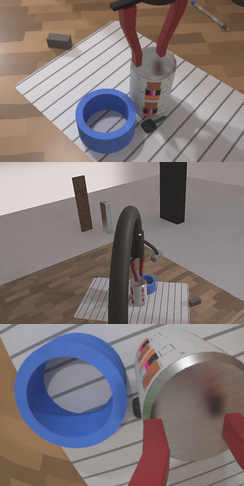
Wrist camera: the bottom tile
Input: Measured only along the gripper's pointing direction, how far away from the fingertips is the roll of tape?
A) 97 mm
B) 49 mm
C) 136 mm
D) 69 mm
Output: A
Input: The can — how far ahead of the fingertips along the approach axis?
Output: 11 mm.
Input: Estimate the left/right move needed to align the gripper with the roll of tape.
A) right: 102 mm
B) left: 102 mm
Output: B
